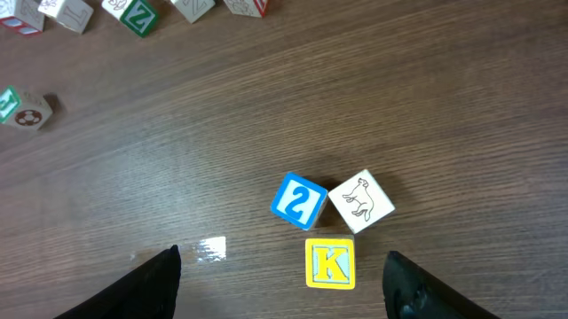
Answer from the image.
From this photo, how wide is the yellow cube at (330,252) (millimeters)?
28 millimeters
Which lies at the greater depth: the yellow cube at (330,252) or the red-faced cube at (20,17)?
the red-faced cube
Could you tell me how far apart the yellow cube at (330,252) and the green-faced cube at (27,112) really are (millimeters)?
316 millimeters
